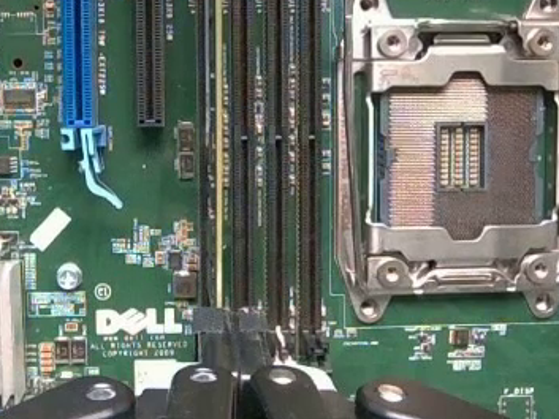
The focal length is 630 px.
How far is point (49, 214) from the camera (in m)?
0.192
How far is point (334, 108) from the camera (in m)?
0.193
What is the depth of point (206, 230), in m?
0.192
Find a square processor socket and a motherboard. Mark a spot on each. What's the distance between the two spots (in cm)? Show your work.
Square processor socket: pixel (458, 111), depth ≈ 19.2 cm
Motherboard: pixel (201, 29), depth ≈ 19.0 cm
Gap in the image plane ≈ 8.3 cm
Depth gap = 19.2 − 19.0 = 0.2 cm
Total distance = √(gap in the image plane² + depth gap²) = √(8.3² + 0.2²) = 8.3 cm
